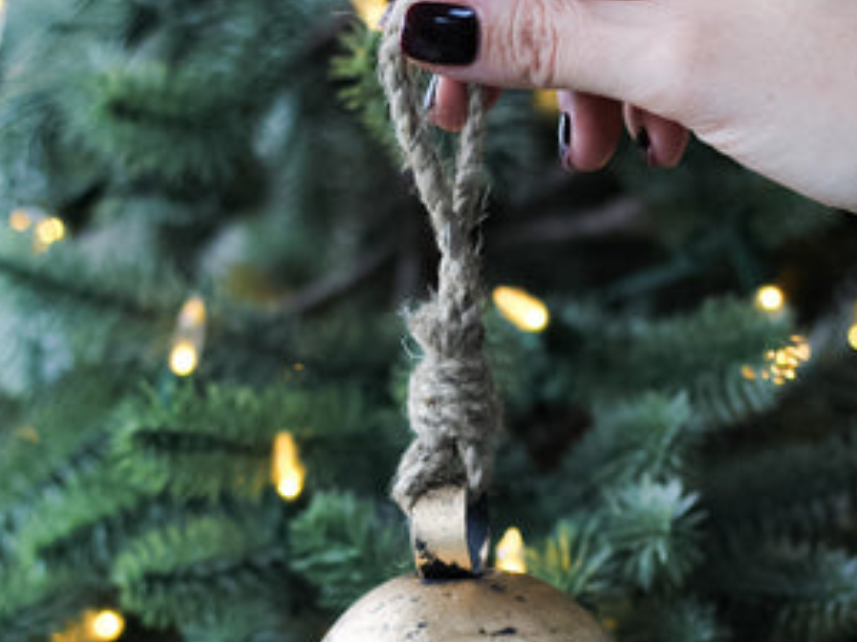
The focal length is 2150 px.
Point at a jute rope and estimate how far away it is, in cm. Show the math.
Location: (448, 308)
Edges: (396, 10), (454, 485)
Size in the image = sqrt((454 - 396)^2 + (485 - 10)^2) = 479 px
Physical size: about 10.7 cm
Distance = focal length * physical size / size in the image = 2150 * 10.7 / 479 = 48.0 cm
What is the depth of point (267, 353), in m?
0.65
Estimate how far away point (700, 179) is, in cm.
65.2
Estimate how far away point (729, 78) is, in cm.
46.9
